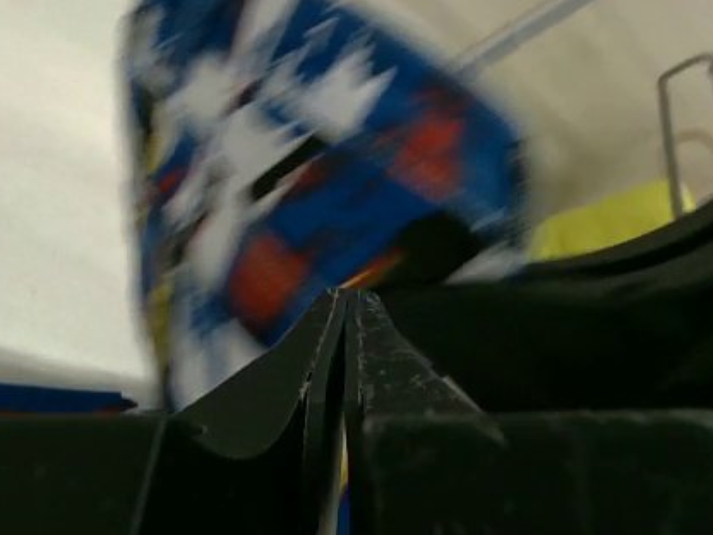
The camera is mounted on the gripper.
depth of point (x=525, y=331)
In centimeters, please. Approx. 19.9 centimeters
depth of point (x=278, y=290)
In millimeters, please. Approx. 242 millimeters
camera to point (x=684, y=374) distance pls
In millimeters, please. Approx. 181 millimeters
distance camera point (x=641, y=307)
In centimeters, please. Approx. 18.3 centimeters
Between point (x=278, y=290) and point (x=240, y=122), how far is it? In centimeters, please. Approx. 6.5 centimeters
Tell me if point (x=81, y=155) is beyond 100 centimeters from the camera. Nope
